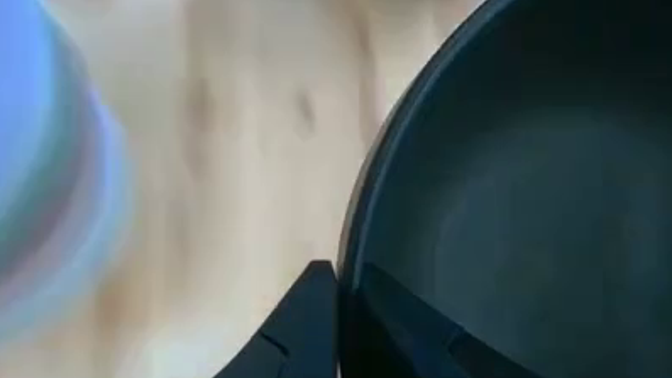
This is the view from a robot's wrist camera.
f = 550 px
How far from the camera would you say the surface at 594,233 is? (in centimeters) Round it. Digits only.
15
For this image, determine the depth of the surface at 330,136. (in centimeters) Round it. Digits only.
35
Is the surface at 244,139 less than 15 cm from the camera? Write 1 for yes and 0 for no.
0
